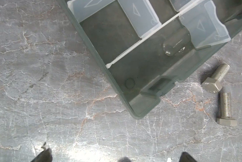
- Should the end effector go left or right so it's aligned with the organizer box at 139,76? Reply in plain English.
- Horizontally, the organizer box at 139,76 is offset from the gripper to the right.
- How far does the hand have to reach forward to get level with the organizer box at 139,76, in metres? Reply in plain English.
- Projected onto the approach axis, the distance from the fingertips to the organizer box at 139,76 comes to 0.122m.
